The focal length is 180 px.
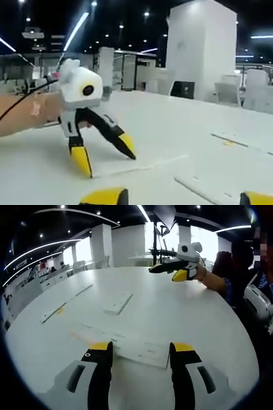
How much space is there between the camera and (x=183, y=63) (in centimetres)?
320.1

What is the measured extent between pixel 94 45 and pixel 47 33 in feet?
5.341

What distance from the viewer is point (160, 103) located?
0.881 m

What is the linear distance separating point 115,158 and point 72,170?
0.262 ft

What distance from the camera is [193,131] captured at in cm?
43.0

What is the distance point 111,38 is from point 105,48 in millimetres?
410

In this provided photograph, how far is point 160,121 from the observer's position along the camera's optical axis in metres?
0.541

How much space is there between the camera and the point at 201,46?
2820 millimetres

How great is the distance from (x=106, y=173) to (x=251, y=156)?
0.250 m

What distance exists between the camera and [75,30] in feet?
14.857

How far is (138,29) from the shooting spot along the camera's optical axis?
4601mm

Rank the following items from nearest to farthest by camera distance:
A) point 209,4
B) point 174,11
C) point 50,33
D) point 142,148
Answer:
point 142,148
point 209,4
point 174,11
point 50,33

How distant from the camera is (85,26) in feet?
14.751

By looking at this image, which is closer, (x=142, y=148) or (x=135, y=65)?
(x=142, y=148)

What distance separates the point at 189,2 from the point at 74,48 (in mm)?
3768

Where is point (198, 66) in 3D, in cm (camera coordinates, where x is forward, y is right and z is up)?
(291.1, 105.1, 63.4)

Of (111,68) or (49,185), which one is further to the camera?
(111,68)

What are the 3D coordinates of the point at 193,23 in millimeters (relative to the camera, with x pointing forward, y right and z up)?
(2957, 981, 1489)

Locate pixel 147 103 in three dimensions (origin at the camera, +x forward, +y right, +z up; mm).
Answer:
(899, 55, -2)

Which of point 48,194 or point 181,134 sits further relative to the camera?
point 181,134

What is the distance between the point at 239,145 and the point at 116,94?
1017 millimetres

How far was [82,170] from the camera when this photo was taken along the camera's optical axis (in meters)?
0.241

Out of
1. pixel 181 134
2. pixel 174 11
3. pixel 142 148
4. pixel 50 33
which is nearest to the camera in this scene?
pixel 142 148
